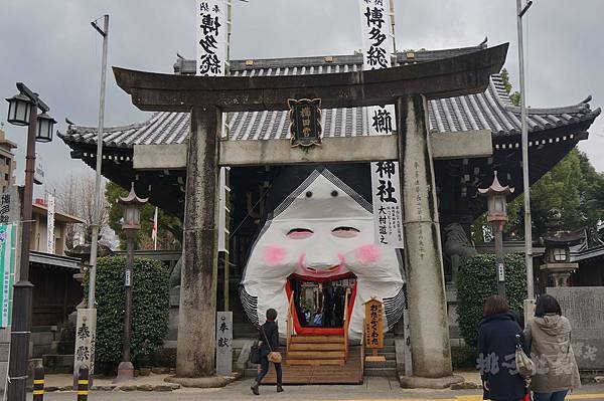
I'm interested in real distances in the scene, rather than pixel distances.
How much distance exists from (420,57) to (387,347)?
11.1 meters

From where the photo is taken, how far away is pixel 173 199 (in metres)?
18.7

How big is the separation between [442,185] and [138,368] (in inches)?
378

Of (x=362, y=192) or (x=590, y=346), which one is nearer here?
(x=590, y=346)

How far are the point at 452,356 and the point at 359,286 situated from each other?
8.77 ft

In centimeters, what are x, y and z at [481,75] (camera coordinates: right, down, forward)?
(346, -240, 1107)

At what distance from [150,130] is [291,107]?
322 inches

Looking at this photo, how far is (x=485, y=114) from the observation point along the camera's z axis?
56.6 feet

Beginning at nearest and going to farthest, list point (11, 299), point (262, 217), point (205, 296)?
1. point (11, 299)
2. point (205, 296)
3. point (262, 217)

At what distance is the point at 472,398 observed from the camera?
30.5ft

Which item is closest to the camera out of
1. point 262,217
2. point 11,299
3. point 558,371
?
point 558,371

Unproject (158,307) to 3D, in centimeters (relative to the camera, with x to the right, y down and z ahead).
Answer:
(-344, 256, 1379)

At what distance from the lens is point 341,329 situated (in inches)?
549

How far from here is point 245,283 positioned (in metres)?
14.1

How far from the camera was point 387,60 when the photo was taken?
1502cm

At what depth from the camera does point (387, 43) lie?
49.4 ft

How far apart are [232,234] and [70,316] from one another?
510cm

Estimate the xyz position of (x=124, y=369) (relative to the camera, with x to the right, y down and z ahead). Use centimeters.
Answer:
(-383, 365, 1239)

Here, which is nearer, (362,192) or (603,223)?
(362,192)

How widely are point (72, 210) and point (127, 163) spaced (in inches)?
1229

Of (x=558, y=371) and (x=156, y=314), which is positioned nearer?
(x=558, y=371)

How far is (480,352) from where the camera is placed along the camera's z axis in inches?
219

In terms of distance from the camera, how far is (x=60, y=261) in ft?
61.4
